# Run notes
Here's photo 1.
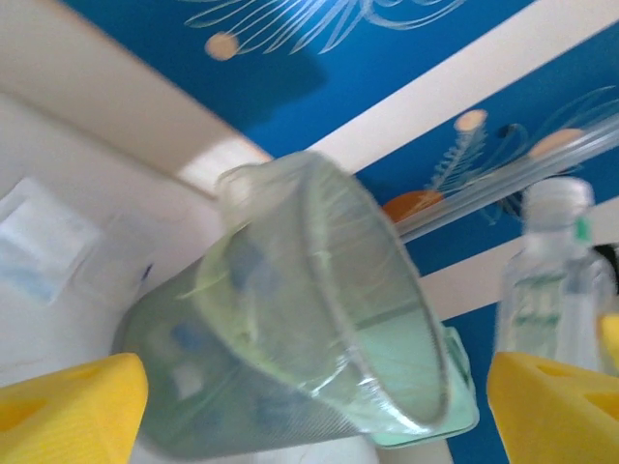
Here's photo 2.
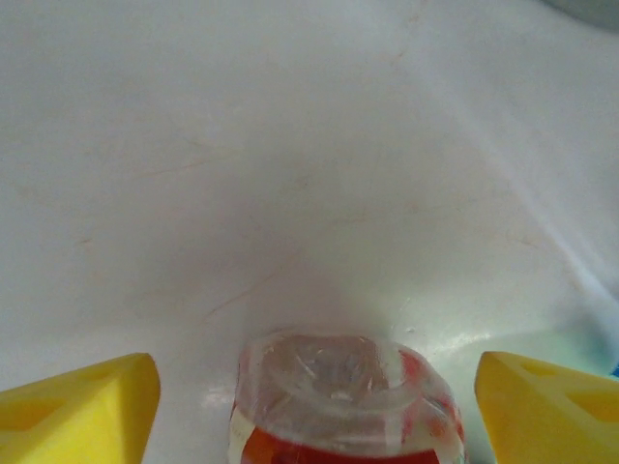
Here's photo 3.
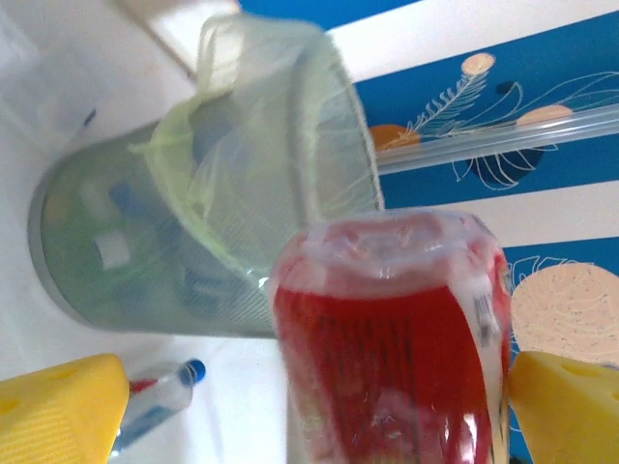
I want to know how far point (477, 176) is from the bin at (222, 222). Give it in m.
0.729 metres

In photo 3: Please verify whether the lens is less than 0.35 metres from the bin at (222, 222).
Yes

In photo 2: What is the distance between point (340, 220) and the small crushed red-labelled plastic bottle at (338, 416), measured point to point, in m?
0.062 metres

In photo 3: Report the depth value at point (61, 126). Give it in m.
0.381 metres

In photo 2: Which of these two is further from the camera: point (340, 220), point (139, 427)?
Point (340, 220)

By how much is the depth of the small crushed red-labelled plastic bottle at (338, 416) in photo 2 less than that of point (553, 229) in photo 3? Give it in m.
0.664 metres

